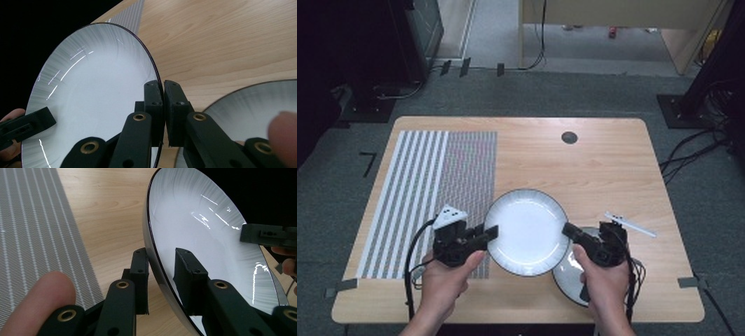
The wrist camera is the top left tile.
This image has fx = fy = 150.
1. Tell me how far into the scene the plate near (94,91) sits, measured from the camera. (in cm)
17.7
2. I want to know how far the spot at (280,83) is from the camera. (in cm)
11.9
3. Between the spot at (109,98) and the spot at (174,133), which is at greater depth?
spot at (109,98)
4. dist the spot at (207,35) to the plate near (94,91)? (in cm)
19.0
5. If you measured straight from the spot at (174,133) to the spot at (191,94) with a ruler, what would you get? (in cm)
14.8
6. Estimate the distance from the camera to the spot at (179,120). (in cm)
7.5
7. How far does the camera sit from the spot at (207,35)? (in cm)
24.2
